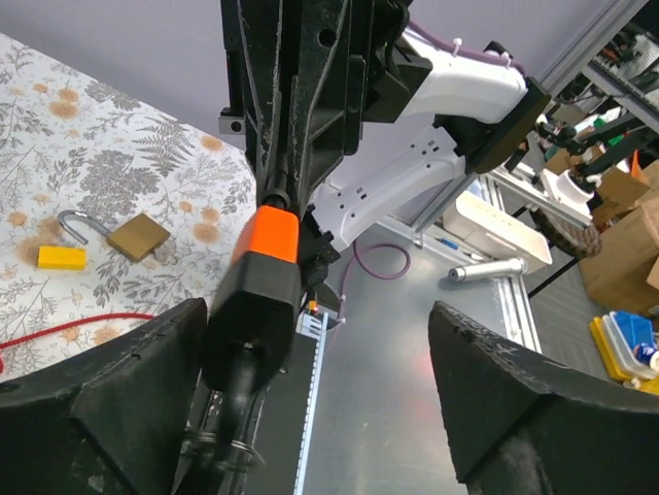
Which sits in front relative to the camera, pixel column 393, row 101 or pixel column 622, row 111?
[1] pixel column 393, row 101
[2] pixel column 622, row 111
1
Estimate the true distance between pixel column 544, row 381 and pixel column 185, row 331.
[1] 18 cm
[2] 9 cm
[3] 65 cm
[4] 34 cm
2
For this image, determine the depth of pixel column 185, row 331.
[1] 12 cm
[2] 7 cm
1
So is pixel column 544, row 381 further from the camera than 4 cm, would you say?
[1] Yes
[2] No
1
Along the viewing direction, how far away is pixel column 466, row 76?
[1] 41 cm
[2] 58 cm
1
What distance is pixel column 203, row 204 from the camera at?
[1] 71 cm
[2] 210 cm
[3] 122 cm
1
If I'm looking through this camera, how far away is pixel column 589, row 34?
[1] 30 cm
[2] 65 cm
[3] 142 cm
2
